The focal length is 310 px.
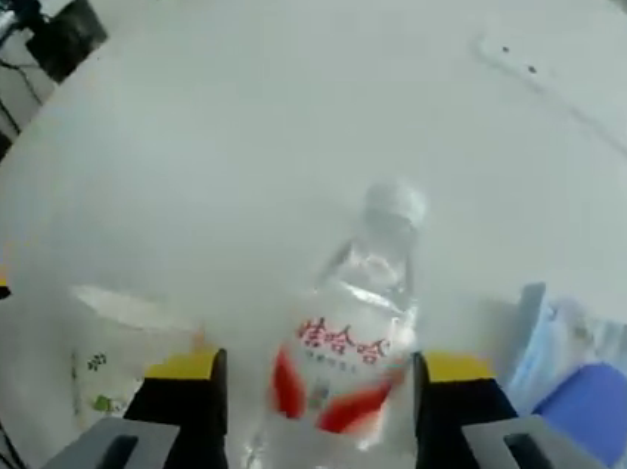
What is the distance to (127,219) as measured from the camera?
202mm

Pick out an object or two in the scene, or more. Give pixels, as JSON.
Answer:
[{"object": "clear water bottle", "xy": [347, 348]}, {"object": "clear plastic cup", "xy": [115, 348]}]

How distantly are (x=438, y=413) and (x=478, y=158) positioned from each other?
178 mm

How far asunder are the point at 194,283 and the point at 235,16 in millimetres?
299

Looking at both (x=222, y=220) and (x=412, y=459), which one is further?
(x=222, y=220)

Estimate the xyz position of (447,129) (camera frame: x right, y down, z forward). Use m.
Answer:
(0.097, -0.075, 0.203)

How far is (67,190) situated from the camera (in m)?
0.221

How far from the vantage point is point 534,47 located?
23.5cm

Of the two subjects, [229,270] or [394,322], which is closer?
[394,322]

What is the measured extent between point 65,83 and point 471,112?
0.493 meters

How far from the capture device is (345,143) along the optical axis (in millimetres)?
206

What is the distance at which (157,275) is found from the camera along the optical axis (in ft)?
0.606

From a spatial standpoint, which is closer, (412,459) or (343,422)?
(343,422)

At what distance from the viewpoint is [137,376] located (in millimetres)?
110

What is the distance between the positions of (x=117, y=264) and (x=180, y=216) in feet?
0.198

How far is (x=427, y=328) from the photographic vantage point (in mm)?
158

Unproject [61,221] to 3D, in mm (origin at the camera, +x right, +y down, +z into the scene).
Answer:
(-221, -7, 210)

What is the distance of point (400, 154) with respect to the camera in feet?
0.652
